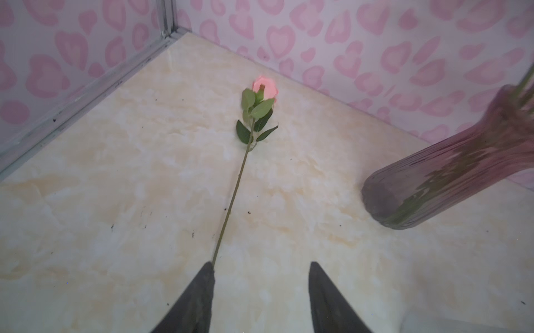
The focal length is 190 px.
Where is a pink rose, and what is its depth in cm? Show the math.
Pixel: (269, 91)
Edges: (256, 79), (276, 96)
Size in pixels = √((276 − 256)² + (96 − 79)²) = 26 px
True size ≈ 5.0 cm
Distance = focal length × true size ÷ size in pixels = 190 × 5.0 ÷ 26 = 36.5 cm
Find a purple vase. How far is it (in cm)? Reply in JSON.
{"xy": [425, 183], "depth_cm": 26.4}
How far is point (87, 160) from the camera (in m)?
0.260
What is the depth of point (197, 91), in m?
0.383
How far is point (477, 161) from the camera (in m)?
0.214
